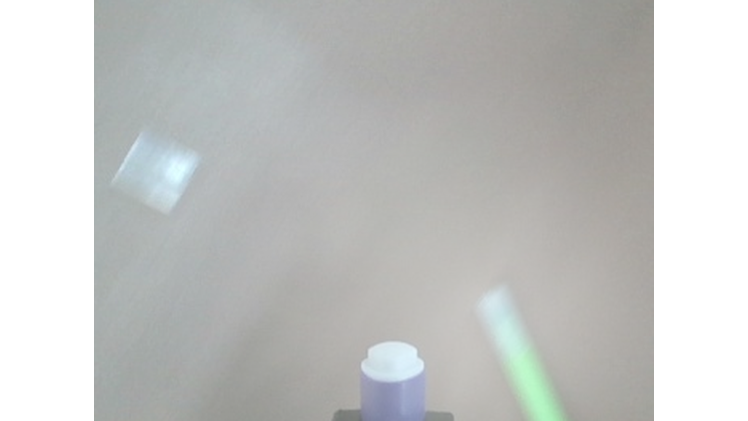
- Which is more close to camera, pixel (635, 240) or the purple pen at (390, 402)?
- the purple pen at (390, 402)
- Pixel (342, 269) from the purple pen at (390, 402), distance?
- 0.173 metres
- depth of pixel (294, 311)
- 0.316 metres
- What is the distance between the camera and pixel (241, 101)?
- 0.307 metres
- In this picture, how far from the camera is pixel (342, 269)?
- 0.319 metres
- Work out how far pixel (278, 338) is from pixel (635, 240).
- 0.204 metres
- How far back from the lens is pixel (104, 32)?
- 0.296 metres
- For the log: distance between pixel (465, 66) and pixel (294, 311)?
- 0.154 metres
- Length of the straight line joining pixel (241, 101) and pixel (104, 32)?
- 0.068 metres
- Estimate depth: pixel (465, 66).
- 0.323 metres
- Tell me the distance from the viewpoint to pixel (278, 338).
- 0.316 metres
